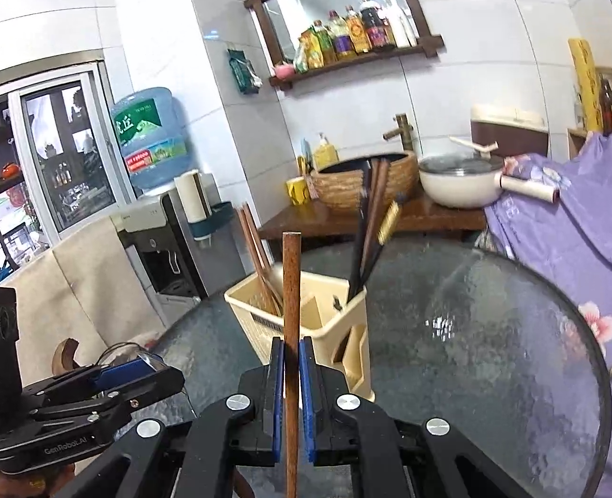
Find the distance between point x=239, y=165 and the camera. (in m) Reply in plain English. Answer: Along the camera's viewing axis, point x=239, y=165 is 1.052 m out.
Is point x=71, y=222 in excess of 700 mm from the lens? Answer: Yes
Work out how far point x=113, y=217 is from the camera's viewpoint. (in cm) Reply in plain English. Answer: From where the picture was taken, point x=113, y=217 is about 104.3 cm away.
